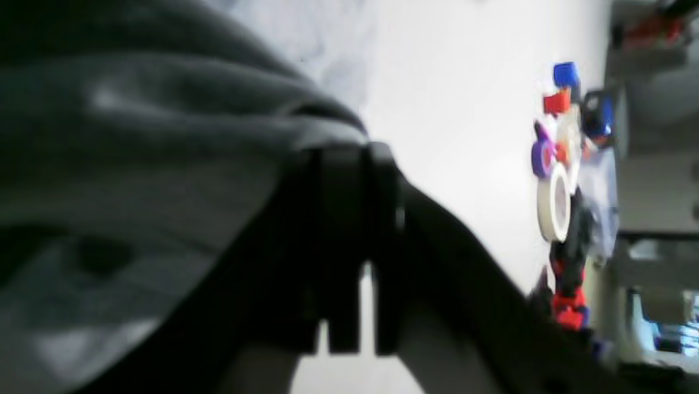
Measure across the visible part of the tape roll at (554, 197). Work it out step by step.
Real size ~ 11.2 cm
Edges: (553, 167), (553, 241)
Size in pixels = 241 - 167 = 74 px
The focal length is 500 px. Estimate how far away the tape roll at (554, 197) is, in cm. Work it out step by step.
Distance = focal length * real size / size in pixels = 500 * 11.2 / 74 = 75.7 cm
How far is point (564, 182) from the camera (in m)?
0.811
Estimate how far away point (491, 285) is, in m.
0.074
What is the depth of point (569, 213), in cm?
82.6
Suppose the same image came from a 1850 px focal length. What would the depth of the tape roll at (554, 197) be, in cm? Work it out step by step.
Distance = focal length * real size / size in pixels = 1850 * 11.2 / 74 = 280.0 cm
